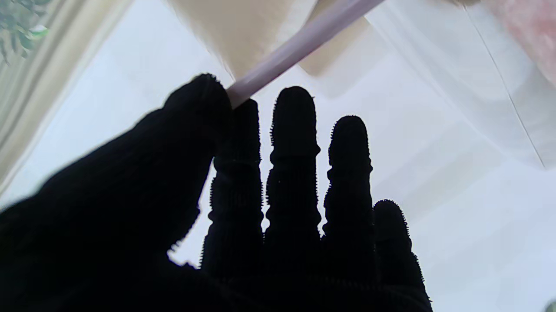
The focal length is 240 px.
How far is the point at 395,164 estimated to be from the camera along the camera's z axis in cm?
39.1

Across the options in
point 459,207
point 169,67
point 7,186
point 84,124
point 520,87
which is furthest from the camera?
point 7,186

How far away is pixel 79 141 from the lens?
49.0cm

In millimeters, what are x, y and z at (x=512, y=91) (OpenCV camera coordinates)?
(337, -100, 340)

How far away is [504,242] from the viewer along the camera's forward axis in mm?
384

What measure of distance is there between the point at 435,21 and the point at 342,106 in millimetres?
177

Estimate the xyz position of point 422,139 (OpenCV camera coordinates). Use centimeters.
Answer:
(22.5, -3.2, 37.8)

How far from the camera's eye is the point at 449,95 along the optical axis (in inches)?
14.11

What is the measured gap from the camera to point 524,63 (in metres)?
0.326

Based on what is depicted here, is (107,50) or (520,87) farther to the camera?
(107,50)

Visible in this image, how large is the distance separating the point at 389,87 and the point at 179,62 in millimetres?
365

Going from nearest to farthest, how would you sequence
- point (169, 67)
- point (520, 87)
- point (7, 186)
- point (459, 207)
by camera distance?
point (520, 87), point (459, 207), point (169, 67), point (7, 186)

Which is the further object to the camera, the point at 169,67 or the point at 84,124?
the point at 84,124

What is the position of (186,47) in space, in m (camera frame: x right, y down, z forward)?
(-0.169, -0.201, 0.421)

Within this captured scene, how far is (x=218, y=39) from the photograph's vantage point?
1.338ft

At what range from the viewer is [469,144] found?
368 millimetres

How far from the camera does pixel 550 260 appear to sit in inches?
14.44

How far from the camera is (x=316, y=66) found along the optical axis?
1.266 ft

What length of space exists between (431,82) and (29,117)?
78.9 centimetres

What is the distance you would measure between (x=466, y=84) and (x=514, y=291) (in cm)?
35.7

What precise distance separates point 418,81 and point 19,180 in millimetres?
854

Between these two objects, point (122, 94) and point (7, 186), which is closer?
point (122, 94)

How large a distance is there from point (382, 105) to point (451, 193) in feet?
0.607
